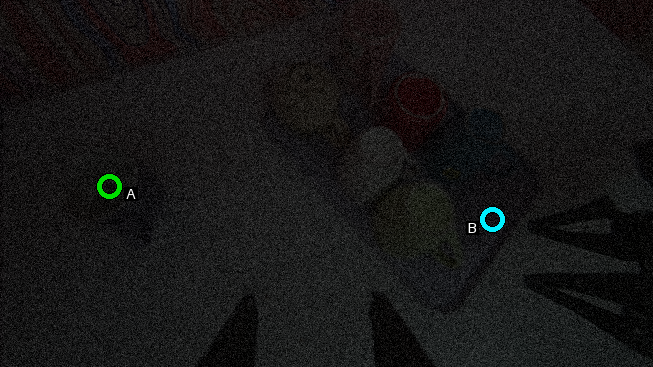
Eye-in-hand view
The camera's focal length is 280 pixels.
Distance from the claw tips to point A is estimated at 15.7 inches.
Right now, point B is 16.0 inches from the gripper tips.
